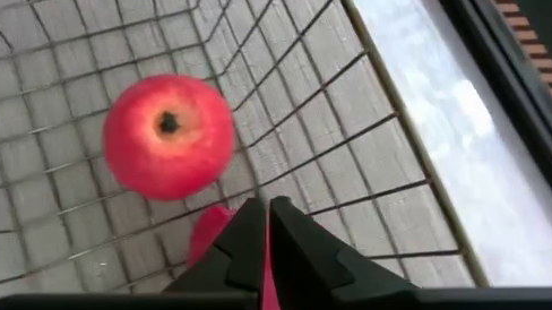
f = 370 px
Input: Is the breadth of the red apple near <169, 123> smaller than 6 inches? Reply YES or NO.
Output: YES
